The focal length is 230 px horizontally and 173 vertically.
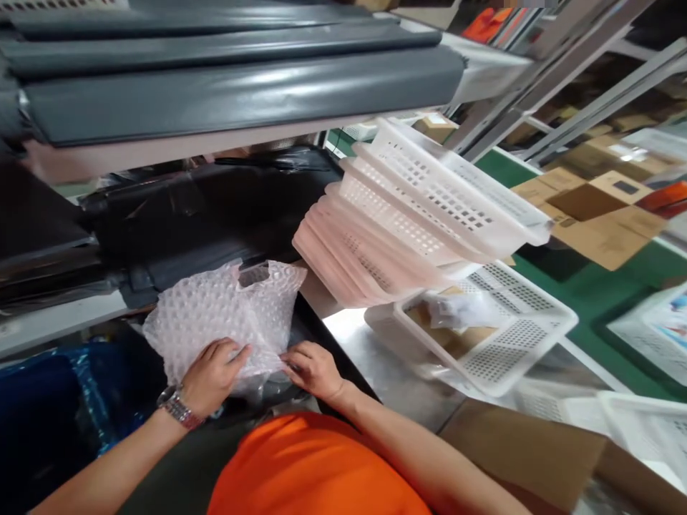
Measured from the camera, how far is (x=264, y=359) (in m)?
0.41

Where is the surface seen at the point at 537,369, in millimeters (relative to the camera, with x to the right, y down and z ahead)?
(583, 459, 866)

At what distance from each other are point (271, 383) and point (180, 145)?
0.91 metres

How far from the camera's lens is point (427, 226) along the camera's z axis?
342 mm

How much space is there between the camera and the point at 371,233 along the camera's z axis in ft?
1.38

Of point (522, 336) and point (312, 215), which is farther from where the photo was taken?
point (522, 336)

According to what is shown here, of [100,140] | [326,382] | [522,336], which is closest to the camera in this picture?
[100,140]

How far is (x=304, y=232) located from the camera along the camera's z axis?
0.55 meters

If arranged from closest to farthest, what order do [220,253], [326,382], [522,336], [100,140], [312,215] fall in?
1. [100,140]
2. [326,382]
3. [312,215]
4. [220,253]
5. [522,336]

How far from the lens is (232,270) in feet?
1.67

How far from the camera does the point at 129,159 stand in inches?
7.25

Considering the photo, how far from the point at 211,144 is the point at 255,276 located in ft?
2.08

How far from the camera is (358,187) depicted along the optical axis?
40.8cm

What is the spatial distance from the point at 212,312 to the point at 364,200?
436mm

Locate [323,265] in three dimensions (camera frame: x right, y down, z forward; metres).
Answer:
(-0.050, 0.026, 0.543)

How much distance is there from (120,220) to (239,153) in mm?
604

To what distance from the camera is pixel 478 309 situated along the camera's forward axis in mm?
804

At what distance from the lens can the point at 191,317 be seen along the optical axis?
1.471ft

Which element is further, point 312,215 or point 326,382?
point 312,215

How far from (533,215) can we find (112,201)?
119.8cm

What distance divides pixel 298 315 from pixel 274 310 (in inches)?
7.95

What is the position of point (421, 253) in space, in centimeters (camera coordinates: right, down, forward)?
(11.3, -0.8, 38.1)

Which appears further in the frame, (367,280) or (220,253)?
(220,253)
